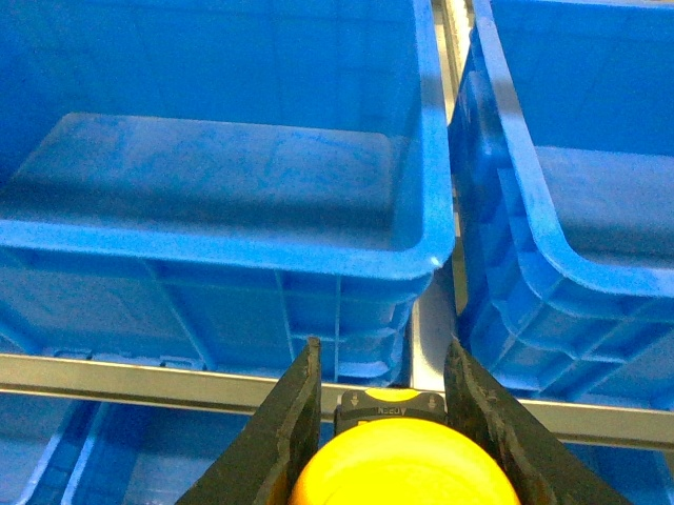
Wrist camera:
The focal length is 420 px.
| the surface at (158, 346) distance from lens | 11 in |
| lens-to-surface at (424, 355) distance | 12 in |
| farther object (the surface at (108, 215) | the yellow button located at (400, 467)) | the surface at (108, 215) |
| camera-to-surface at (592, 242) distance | 17 in |
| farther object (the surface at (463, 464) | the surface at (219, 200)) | the surface at (219, 200) |
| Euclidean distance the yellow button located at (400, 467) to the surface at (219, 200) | 16 in |
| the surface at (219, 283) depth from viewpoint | 8 in |
